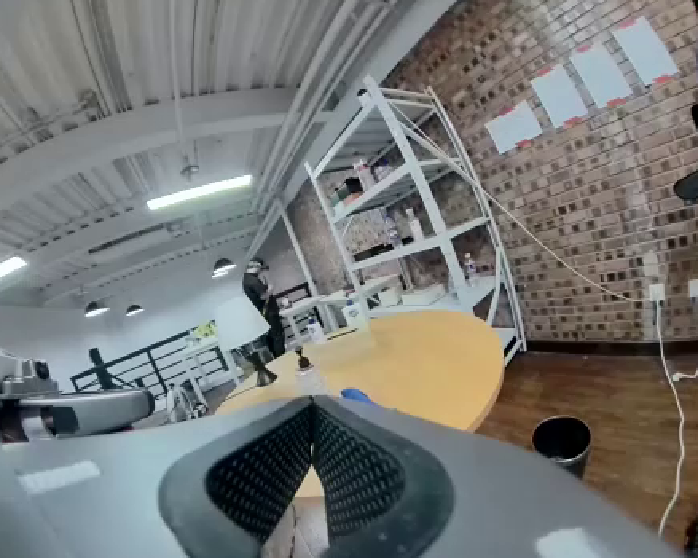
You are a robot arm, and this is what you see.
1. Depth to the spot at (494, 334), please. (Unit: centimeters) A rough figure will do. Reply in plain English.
Along the camera's viewing axis, the spot at (494, 334) is 65cm out.
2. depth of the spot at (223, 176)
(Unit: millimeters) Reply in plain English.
The range from the camera to the spot at (223, 176) is 2861mm.
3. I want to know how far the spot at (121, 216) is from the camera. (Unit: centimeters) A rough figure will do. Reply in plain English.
The camera sees the spot at (121, 216) at a depth of 235cm.
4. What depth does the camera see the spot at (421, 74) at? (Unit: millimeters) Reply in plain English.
The range from the camera to the spot at (421, 74) is 1356mm.
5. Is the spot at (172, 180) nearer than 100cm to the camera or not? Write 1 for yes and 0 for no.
0
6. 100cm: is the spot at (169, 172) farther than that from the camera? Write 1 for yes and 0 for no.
1
